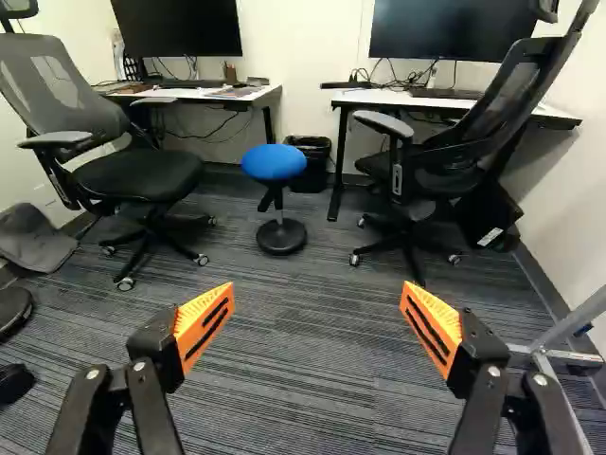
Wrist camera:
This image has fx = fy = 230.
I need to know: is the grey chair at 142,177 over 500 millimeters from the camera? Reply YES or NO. YES
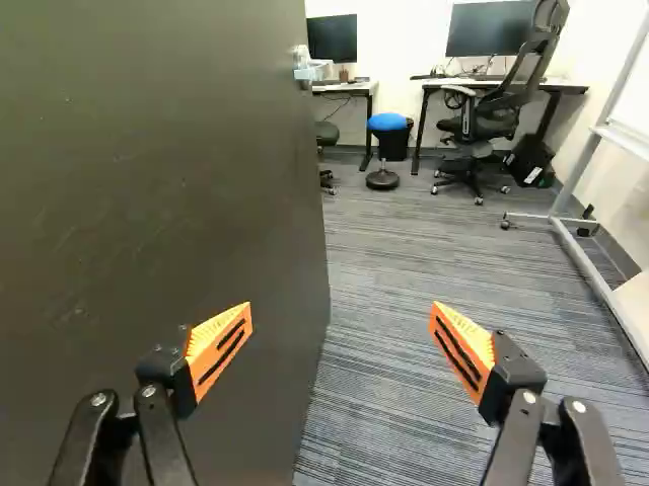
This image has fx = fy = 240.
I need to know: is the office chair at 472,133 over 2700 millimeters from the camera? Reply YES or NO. NO
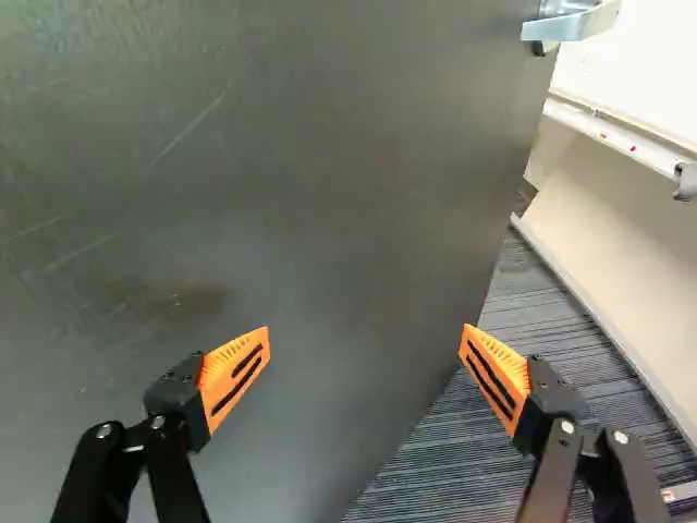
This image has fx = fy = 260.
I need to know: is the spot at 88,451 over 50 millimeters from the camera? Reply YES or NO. YES
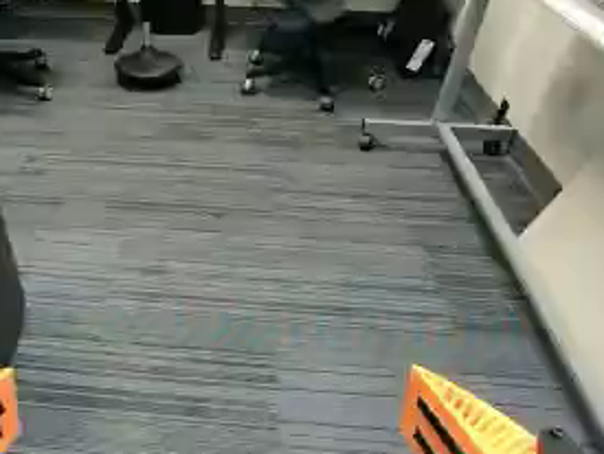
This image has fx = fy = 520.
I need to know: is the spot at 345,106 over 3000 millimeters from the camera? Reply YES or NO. NO
